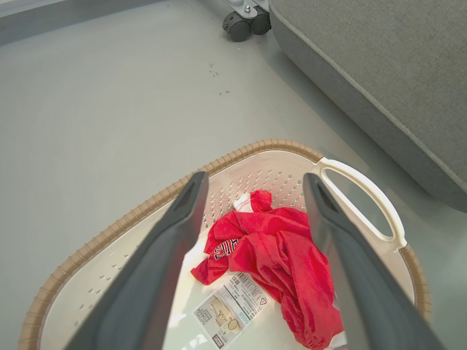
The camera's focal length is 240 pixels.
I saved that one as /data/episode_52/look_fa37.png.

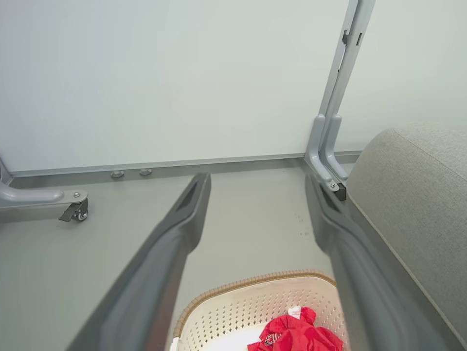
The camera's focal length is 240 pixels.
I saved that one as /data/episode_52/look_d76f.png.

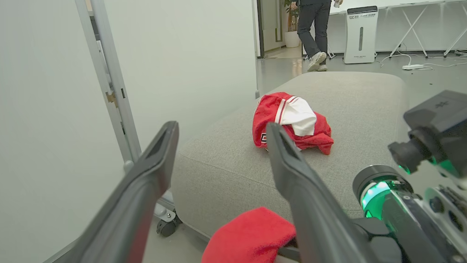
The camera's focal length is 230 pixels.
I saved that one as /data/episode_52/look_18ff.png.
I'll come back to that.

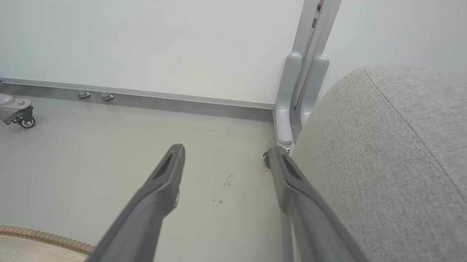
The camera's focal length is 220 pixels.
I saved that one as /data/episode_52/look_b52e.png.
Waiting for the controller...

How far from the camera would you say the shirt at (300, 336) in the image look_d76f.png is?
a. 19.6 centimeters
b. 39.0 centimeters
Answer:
b
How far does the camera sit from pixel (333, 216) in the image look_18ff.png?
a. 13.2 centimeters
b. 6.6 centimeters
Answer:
b
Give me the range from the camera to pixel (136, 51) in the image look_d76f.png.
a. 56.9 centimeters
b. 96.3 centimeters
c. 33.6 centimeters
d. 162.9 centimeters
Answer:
a
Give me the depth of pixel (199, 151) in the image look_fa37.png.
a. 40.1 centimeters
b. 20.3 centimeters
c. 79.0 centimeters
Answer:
a
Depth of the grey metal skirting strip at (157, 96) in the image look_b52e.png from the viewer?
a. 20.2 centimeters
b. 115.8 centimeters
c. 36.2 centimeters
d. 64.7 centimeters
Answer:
d
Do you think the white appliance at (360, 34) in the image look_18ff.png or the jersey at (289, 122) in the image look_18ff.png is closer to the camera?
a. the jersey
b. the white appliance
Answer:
a
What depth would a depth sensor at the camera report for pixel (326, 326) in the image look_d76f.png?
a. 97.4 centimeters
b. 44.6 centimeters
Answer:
b
